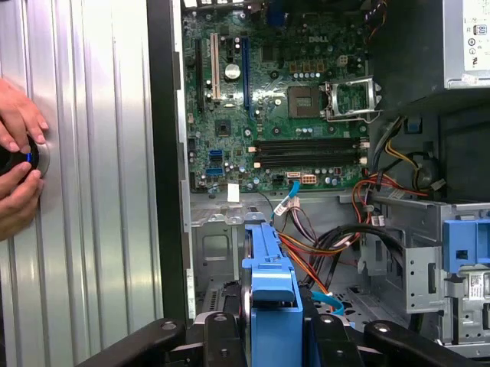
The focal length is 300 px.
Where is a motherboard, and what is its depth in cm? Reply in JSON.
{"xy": [261, 133], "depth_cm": 40.4}
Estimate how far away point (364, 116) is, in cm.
39.5
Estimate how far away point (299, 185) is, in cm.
37.3
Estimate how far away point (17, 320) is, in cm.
41.9
